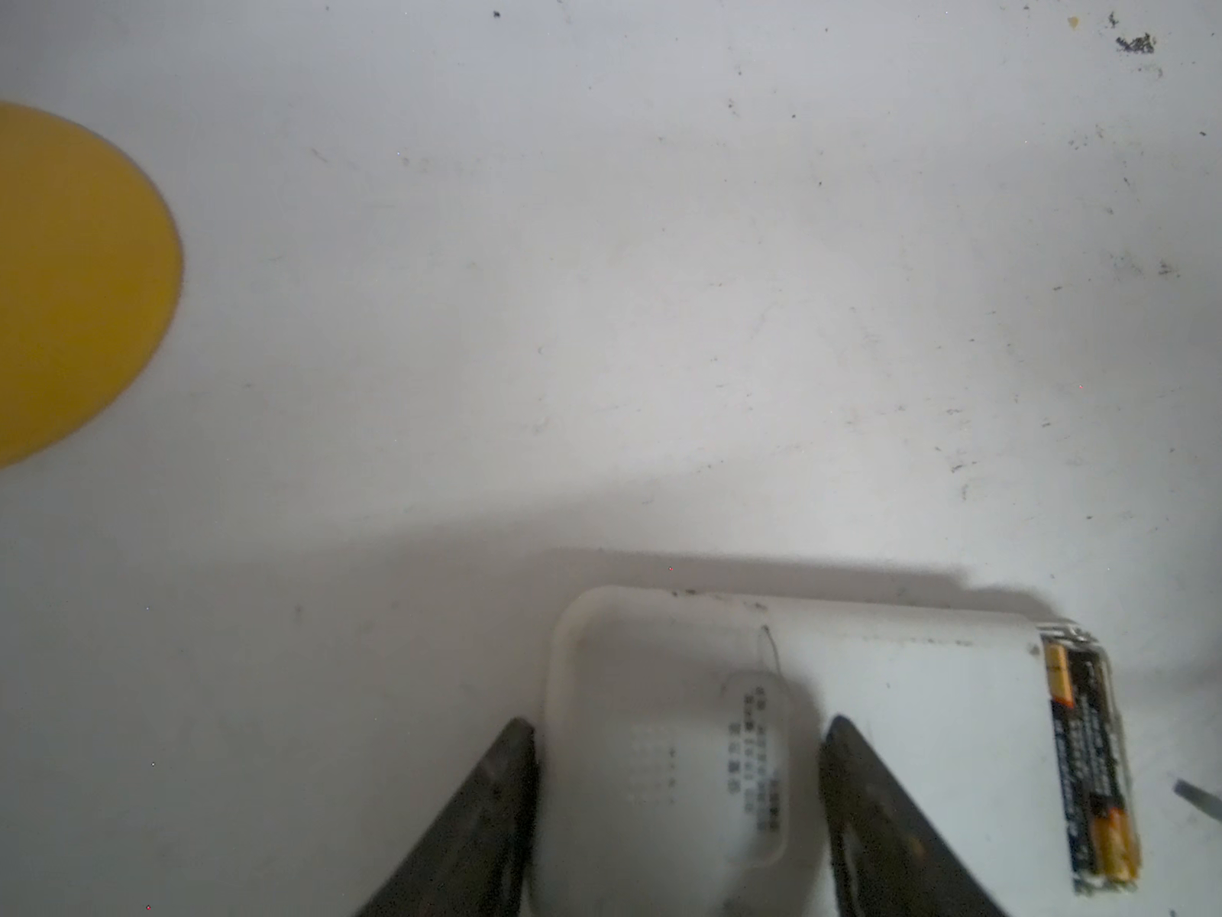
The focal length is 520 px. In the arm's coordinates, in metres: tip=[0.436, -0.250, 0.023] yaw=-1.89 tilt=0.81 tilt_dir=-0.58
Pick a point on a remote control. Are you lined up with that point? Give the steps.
Remote control: pixel (937, 690)
Spot straight below the gripper: (671, 745)
Error right in the picture ≈ 0.054 m
Error up in the picture ≈ 0.007 m
Picture right, in the arm's axes = (cos(yaw), sin(yaw)) = (cos(-1.89), sin(-1.89)) = (-0.314, -0.949)
Picture up, in the arm's axes = (-sin(yaw), cos(yaw)) = (0.949, -0.314)
Move = error right × picture right + error up × picture up = 0.054 × (-0.314, -0.949) + 0.007 × (0.949, -0.314) = (-0.010, -0.053) m
New position = tip + move = (0.436, -0.250) + (-0.010, -0.053) = (0.426, -0.303) m
Distance to move = √((-0.010)² + (-0.053)²) = 0.054 m
Lined up (within 0.02 m)? 0.054 ≥ 0.02, so no
